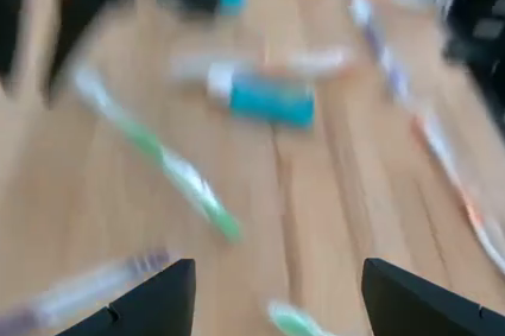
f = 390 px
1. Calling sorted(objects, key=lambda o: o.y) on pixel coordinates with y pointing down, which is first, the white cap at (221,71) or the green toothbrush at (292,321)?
the white cap
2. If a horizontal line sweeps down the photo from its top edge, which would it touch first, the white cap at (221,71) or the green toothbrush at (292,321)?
the white cap
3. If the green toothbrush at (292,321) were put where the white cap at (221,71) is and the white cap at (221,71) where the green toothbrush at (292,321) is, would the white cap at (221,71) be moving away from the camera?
no
